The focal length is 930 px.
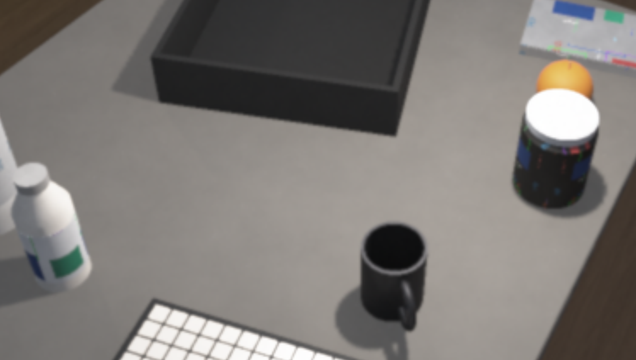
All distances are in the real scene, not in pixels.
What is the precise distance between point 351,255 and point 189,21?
407mm

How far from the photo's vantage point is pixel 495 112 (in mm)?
1163

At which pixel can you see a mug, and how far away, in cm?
[393,287], 91.5 cm

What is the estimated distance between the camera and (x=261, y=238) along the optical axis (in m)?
1.039

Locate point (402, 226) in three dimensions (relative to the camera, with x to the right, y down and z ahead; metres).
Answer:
(0.086, 0.047, 0.943)

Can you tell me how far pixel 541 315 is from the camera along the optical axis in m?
0.956

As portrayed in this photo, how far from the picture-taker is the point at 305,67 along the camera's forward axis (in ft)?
4.027

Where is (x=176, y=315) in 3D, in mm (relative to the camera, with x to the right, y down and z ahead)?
(-137, 132, 956)

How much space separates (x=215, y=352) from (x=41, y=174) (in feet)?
0.768

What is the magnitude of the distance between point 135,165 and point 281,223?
195 mm

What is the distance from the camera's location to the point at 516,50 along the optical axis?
4.091 ft

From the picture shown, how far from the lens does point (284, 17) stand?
1300 mm

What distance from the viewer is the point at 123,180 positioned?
3.621ft

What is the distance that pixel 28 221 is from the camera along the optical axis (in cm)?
92.5
